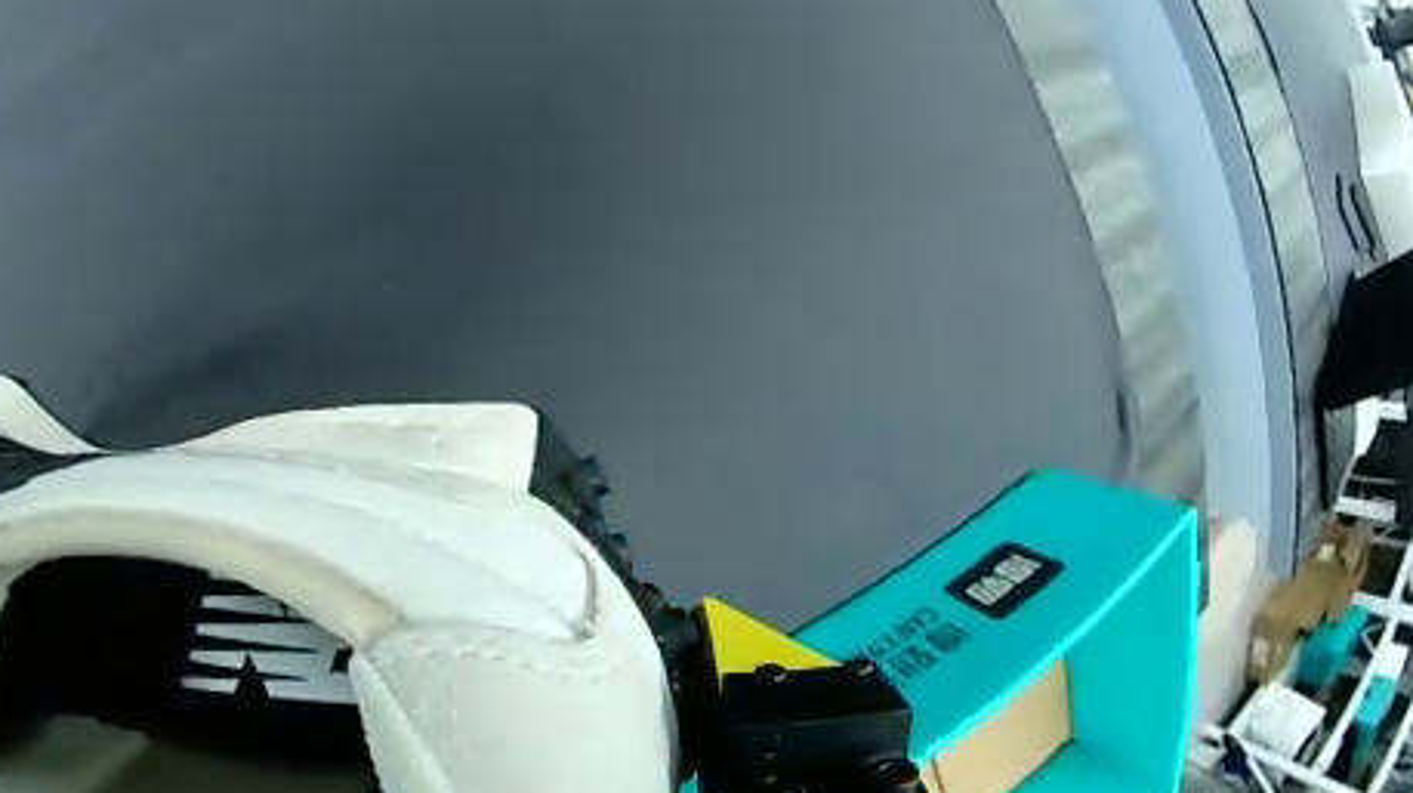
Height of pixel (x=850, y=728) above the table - 265 millimeters.
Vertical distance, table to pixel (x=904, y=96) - 0 millimeters.
